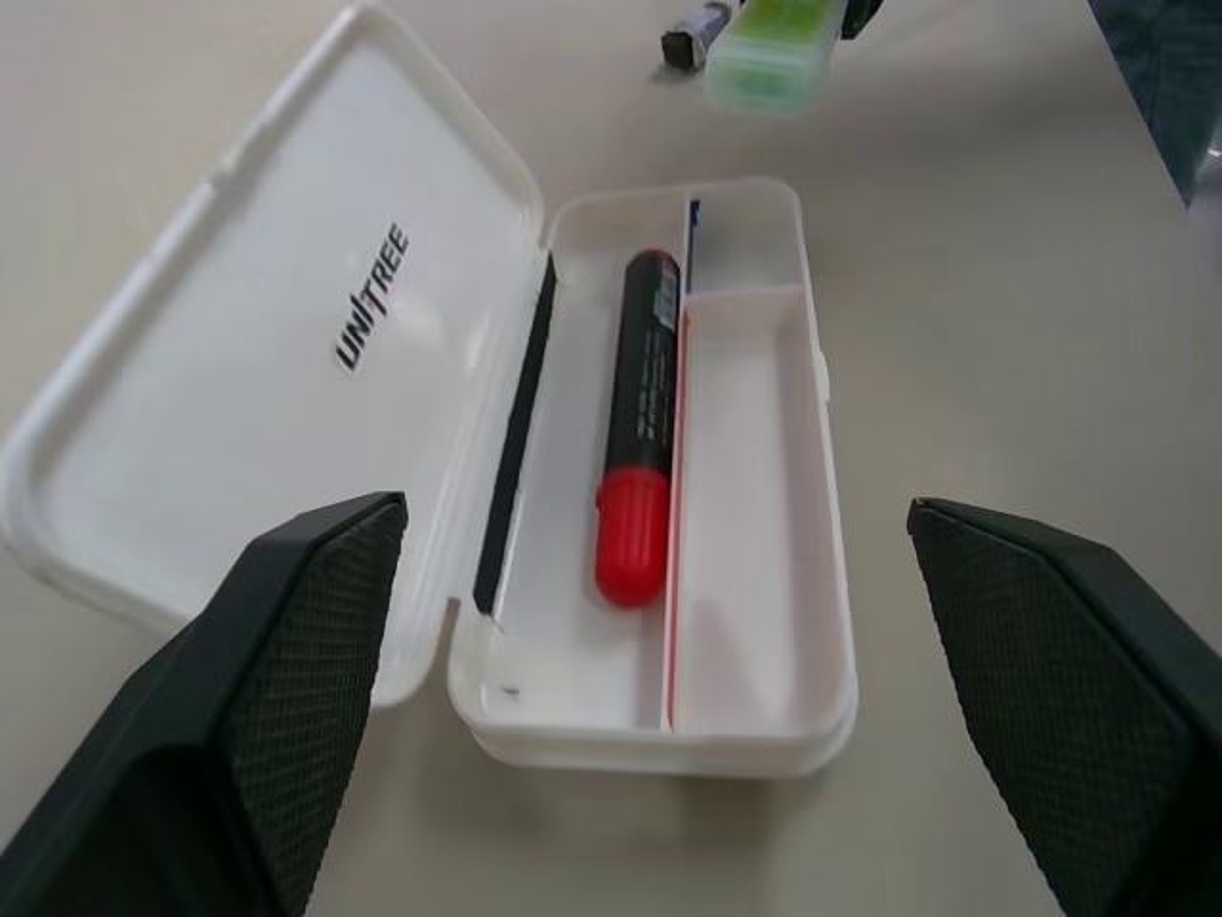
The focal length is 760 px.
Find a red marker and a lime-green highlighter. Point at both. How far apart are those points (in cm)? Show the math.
Red marker: at (634, 491), depth ~ 19.7 cm
Lime-green highlighter: at (770, 56), depth ~ 21.5 cm
Offset across the image ~ 13.1 cm
Depth offset = 21.5 - 19.7 = 1.8 cm
Distance = sqrt(offset across the image**2 + depth offset**2) = sqrt(13.1**2 + 1.8**2) = 13.2 cm
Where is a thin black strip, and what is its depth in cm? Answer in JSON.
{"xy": [531, 363], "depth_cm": 24.1}
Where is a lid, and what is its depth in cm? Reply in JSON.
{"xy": [312, 344], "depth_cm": 17.3}
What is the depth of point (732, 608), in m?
0.196
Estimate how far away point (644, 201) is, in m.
0.278
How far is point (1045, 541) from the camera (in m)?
0.076
